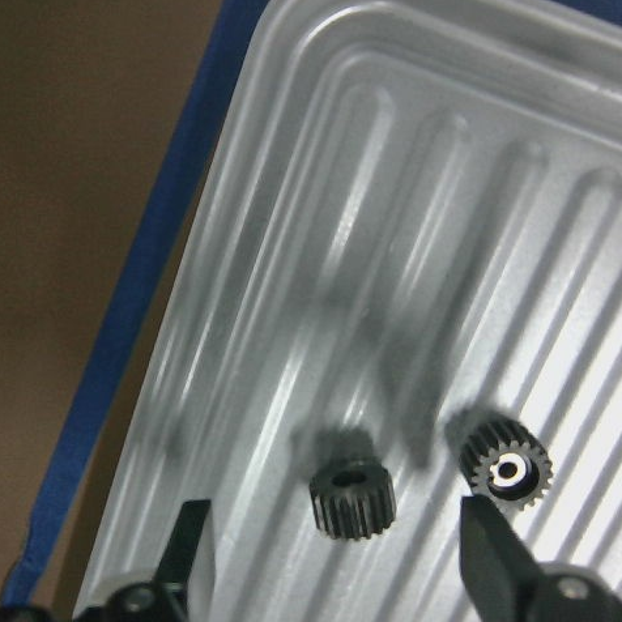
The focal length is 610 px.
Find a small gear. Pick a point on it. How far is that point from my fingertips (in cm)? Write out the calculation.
Where the fingertips would meet: pixel (334, 527), depth ≈ 16.0 cm
Small gear: pixel (503, 461), depth ≈ 15.7 cm
Forward = object depth − fingertip depth = 15.7 − 16.0 = -0.3 cm
Right of the fingertips ≈ 4.3 cm
Down from the fingertips ≈ -1.8 cm
Distance = √(forward² + right² + down²) = √((-0.3)² + 4.3² + (-1.8)²) = 4.7 cm
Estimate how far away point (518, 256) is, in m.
0.153
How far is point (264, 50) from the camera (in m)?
0.137
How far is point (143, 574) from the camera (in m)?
0.176
